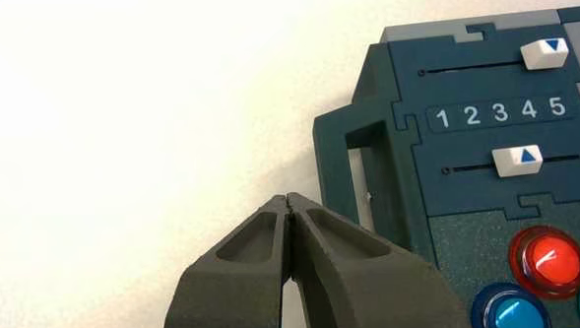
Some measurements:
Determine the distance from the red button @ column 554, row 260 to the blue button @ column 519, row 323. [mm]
Estimated: 33 mm.

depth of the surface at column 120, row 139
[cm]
About 31.5 cm.

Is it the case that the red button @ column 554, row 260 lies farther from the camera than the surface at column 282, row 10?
no

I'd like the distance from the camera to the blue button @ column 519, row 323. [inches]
The blue button @ column 519, row 323 sits about 7.6 in away.

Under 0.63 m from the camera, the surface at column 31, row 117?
yes

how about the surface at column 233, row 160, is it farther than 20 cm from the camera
yes

